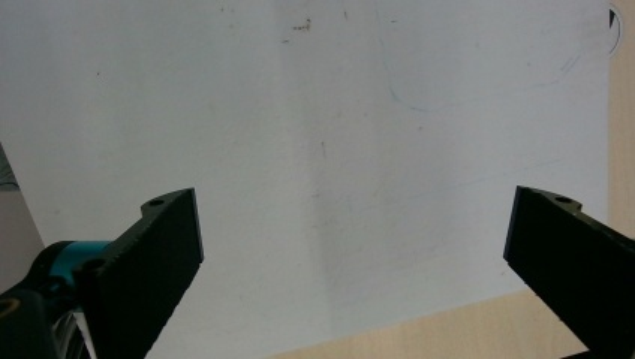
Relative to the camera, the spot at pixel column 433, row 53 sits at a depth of 27 centimetres.
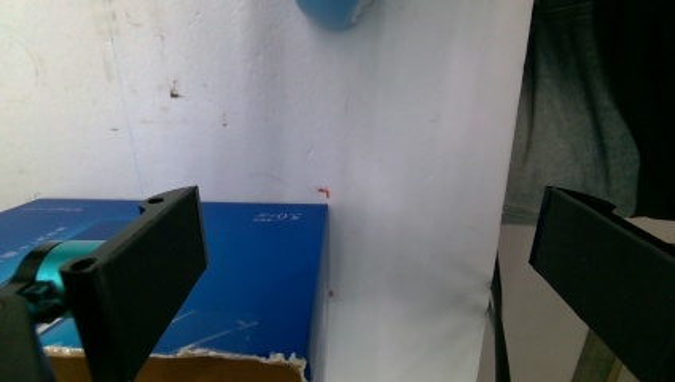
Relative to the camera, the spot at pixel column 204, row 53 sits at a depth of 25 centimetres.
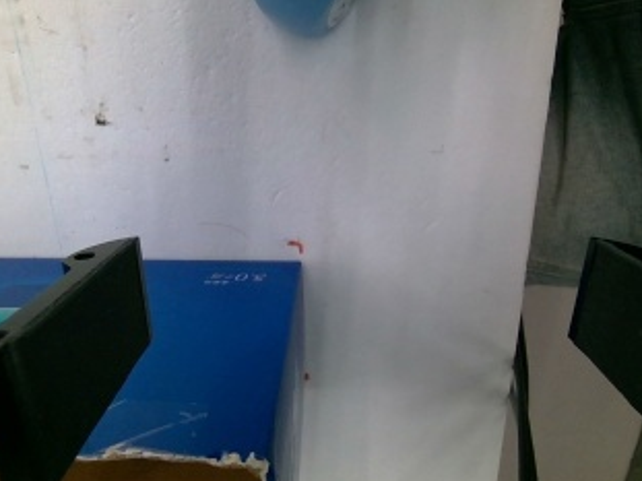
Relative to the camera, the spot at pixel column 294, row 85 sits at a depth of 25 centimetres.
